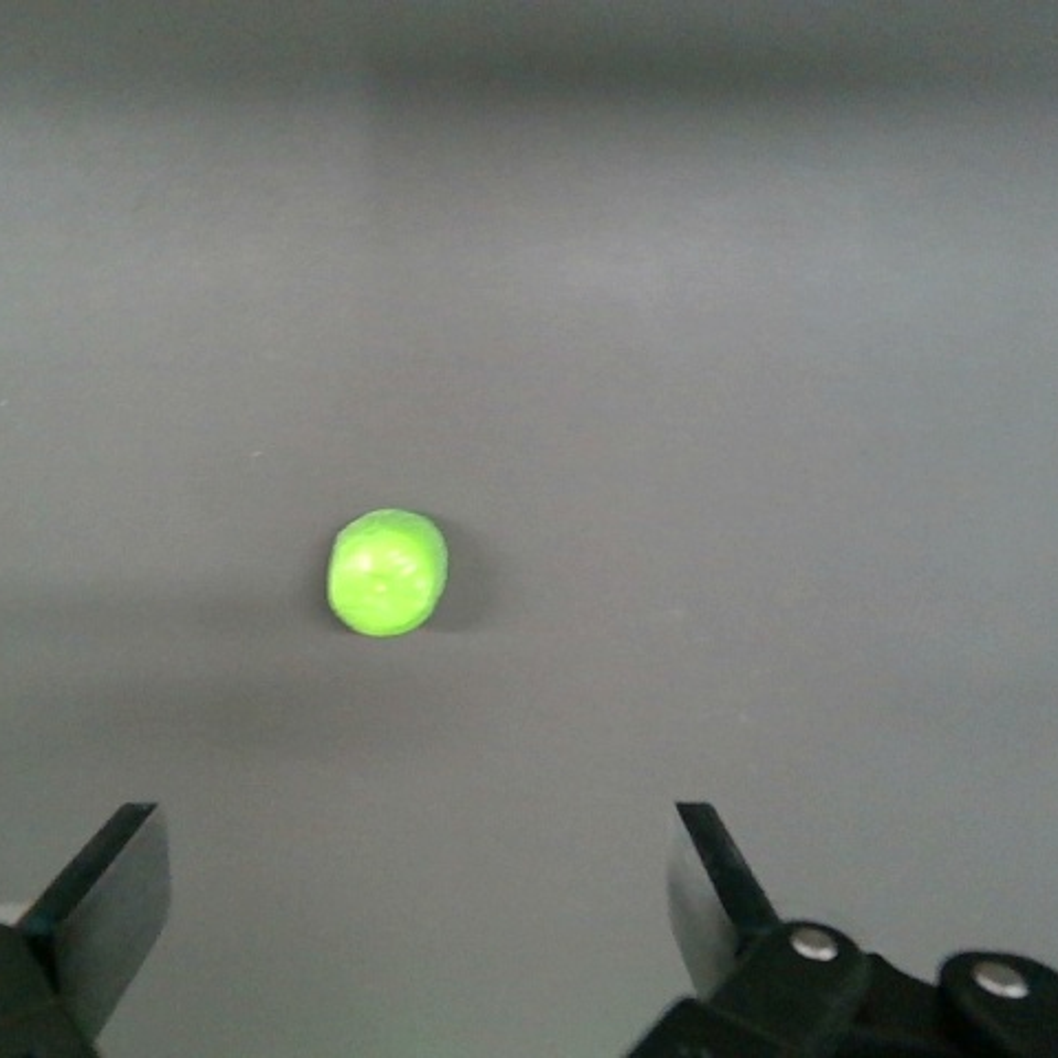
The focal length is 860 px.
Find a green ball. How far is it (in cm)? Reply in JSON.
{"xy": [391, 552], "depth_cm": 48.8}
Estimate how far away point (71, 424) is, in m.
0.54
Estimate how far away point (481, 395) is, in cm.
53.8
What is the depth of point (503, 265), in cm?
52.3
